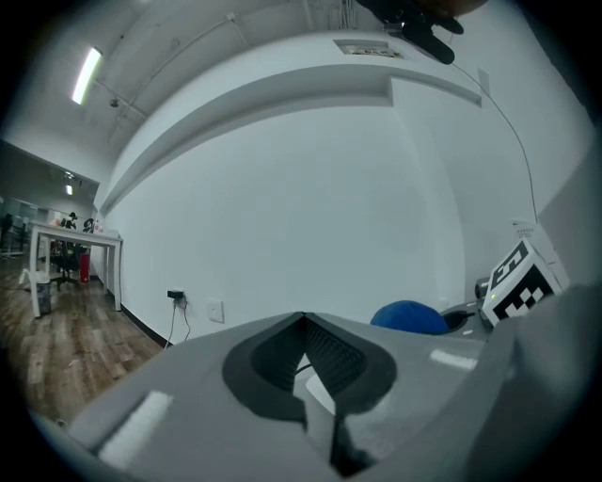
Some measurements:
(1) What's the as-the-crow-flies distance from the surface at (194,267) to the surface at (264,172) (centimeters)? Just the number.
Solution: 52.5
(2) Find the distance between the surface at (377,189) and the surface at (332,300). Measure in centimeters. Just the number.
Solution: 40.3
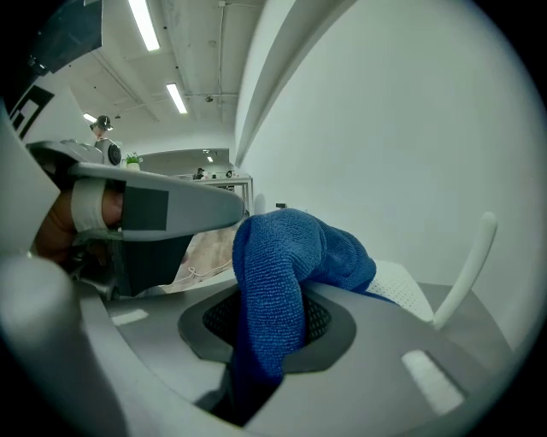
(3) What's the as-the-crow-flies distance from the surface at (320,303) to the surface at (293,264) (centimeters)? Just the number.
Solution: 2.9
(4) Find the distance between the surface at (381,217) and the surface at (373,204). Measure in centimeters. Just the number.
Solution: 4.6
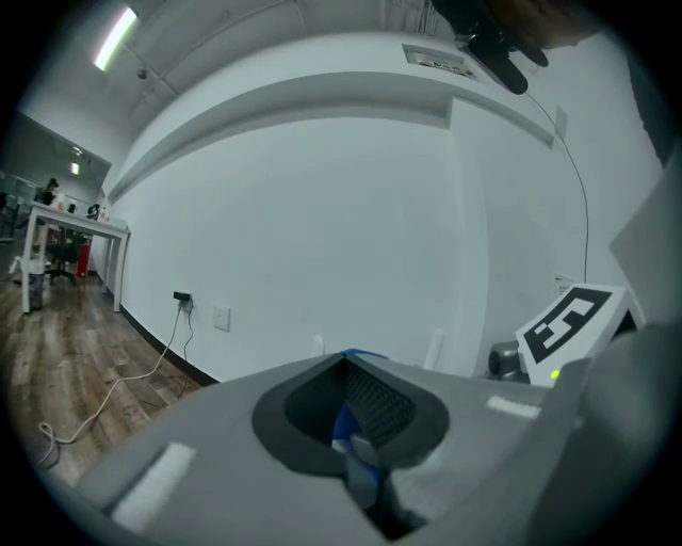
(5) What's the as-the-crow-flies distance from the surface at (356,180) to the surface at (456,286) (centimeters)? Just the number.
Solution: 48.8
(6) Find the distance between the surface at (274,151) and the surface at (223,277). Measure in centimeters. Just the number.
Solution: 58.2
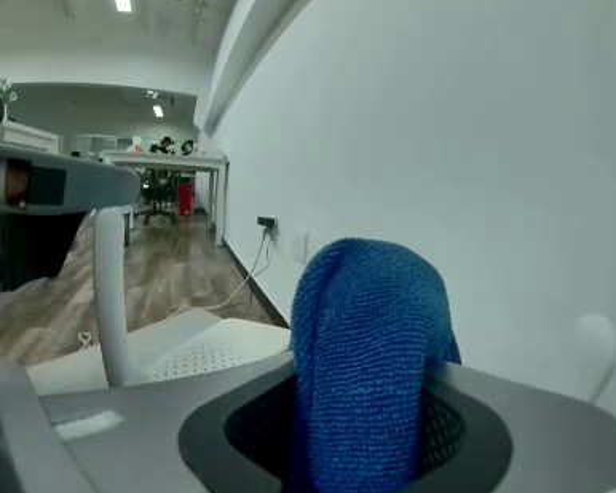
(7) What's the as-the-crow-flies distance from the surface at (489,64) to the surface at (476,396) (centimeters)? Just the number.
Solution: 38.8
(8) Find the distance between the surface at (187,86) and the surface at (260,93). Measure in centimeters. Just the number.
Solution: 374.4
